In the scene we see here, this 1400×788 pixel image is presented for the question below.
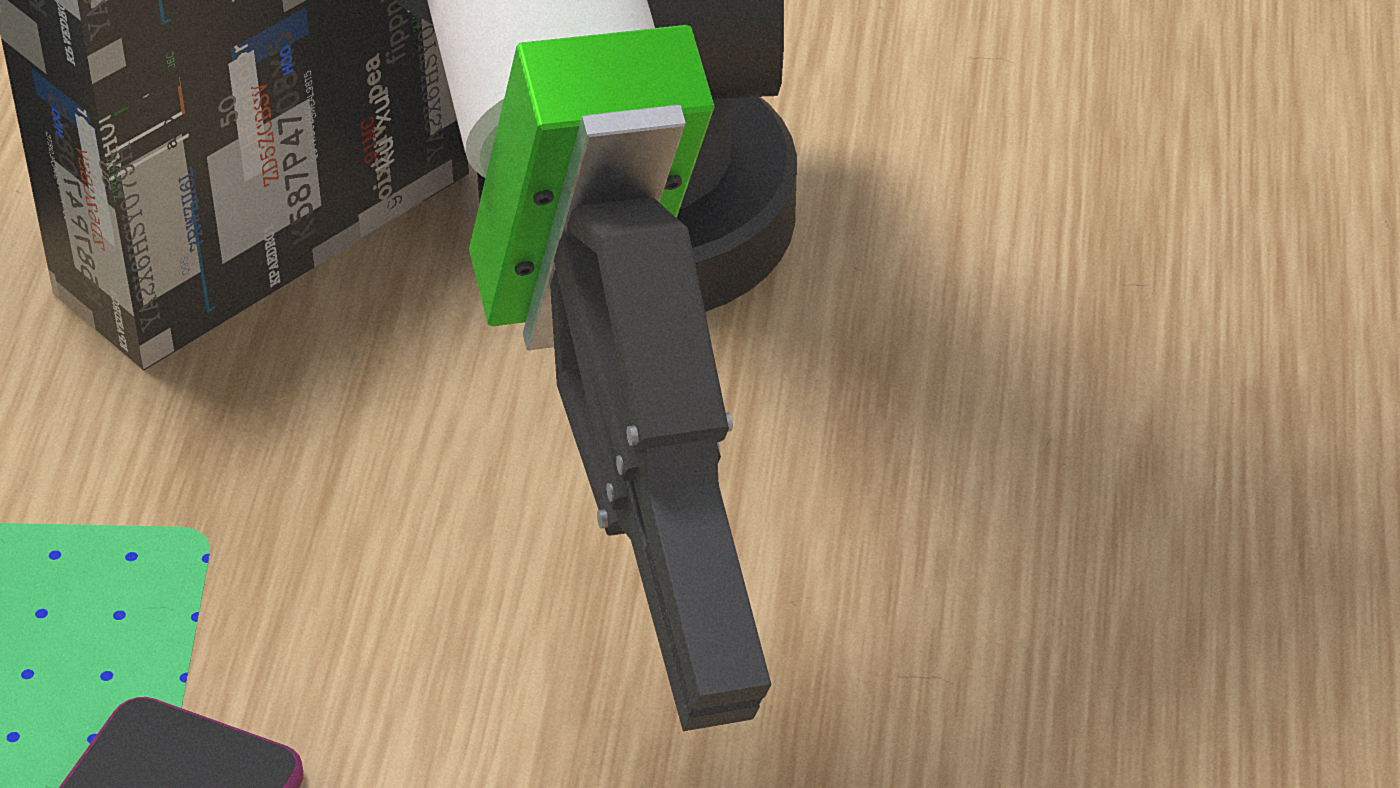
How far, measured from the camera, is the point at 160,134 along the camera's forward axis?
3.586ft

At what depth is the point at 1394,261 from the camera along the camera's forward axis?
1.198 m

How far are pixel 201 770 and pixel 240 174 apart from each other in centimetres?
23.7

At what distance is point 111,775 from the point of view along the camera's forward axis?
1.012 meters

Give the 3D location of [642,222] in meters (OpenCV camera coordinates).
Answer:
(-0.014, -0.040, 0.729)

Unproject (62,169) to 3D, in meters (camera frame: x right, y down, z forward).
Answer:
(-0.230, -0.081, 1.114)

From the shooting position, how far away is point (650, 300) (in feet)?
2.357

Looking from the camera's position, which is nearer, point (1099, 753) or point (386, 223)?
point (1099, 753)

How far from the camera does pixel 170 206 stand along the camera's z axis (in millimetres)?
1117

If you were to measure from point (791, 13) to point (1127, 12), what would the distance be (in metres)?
0.142

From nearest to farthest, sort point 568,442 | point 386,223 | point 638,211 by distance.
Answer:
point 638,211
point 568,442
point 386,223

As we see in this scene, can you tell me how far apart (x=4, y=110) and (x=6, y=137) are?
1.7 centimetres

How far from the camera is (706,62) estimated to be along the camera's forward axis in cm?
110.1

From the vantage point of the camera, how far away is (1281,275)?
3.913 ft

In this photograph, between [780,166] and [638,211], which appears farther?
[780,166]

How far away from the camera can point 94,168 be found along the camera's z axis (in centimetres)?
109.2

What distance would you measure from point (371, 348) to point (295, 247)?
5.2cm

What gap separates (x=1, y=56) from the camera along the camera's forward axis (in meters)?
1.285

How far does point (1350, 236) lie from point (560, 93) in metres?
0.564

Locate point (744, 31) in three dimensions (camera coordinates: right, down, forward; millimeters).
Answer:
(16, -128, 1092)

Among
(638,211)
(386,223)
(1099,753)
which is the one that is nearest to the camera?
(638,211)

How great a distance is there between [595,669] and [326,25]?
259 millimetres

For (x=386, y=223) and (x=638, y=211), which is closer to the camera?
(x=638, y=211)
